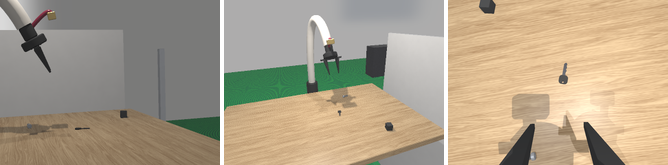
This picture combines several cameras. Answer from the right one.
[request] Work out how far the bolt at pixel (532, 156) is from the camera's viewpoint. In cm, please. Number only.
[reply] 32.4
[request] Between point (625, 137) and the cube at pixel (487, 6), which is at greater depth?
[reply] cube at pixel (487, 6)
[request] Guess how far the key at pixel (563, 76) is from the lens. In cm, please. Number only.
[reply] 35.9
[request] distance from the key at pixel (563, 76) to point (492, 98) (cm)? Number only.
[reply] 17.3
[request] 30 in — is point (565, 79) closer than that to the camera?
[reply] Yes
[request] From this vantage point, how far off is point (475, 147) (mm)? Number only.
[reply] 355
